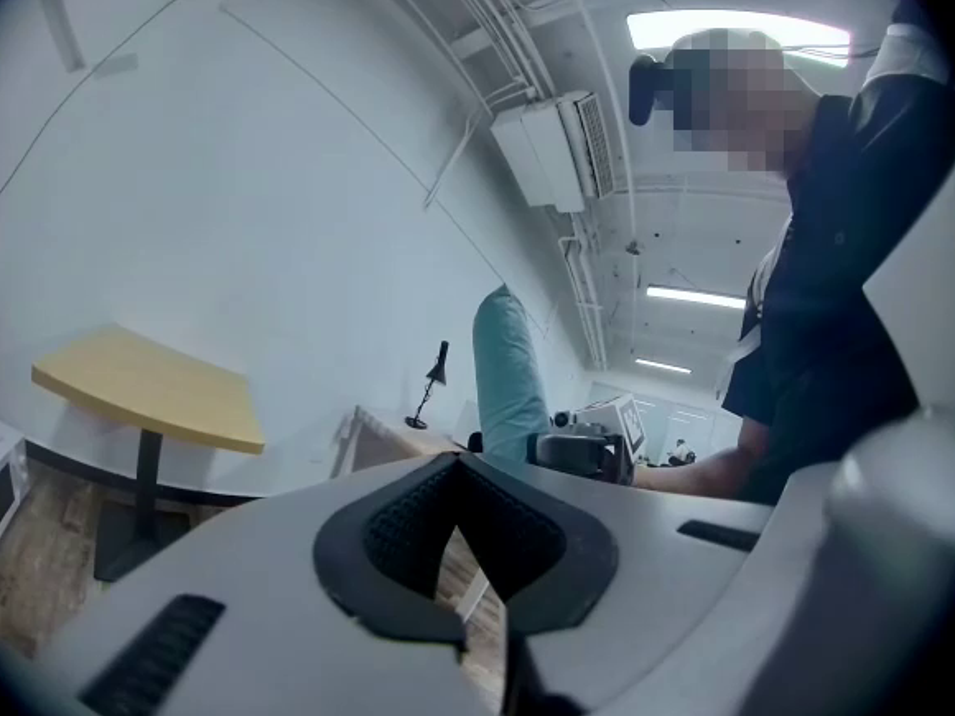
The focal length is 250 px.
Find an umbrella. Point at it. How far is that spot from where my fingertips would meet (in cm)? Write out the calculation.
Where the fingertips would meet: pixel (470, 441), depth ≈ 11.0 cm
Umbrella: pixel (509, 374), depth ≈ 22.0 cm
Forward = object depth - fingertip depth = 22.0 - 11.0 = 11.0 cm
Right of the fingertips ≈ 4.3 cm
Down from the fingertips ≈ -1.0 cm
Straight-line distance = √(forward² + right² + down²) = √(11.0² + 4.3² + (-1.0)²) = 11.9 cm
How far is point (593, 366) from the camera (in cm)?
592.7
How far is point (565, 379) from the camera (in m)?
4.70
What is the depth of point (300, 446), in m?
1.14
